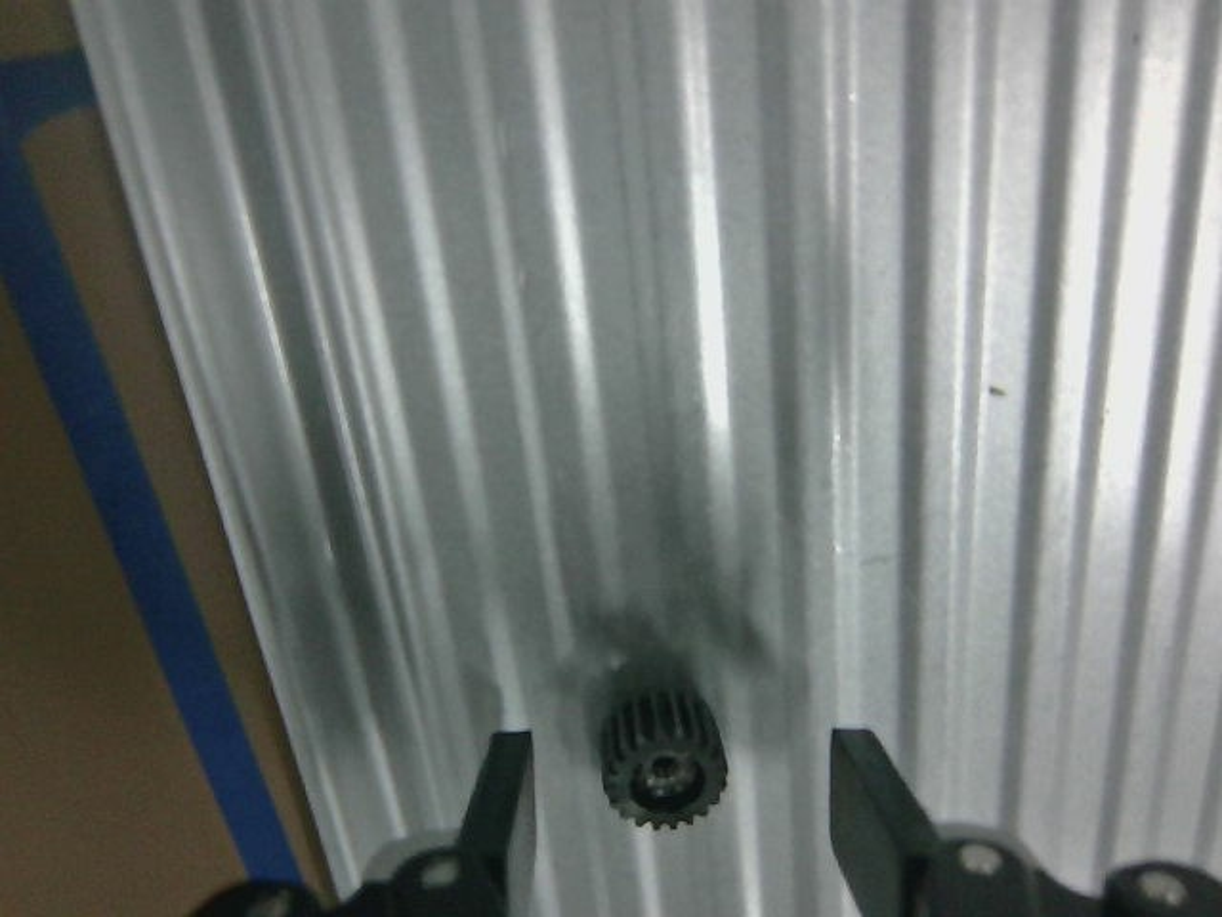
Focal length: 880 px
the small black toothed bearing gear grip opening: 2 cm
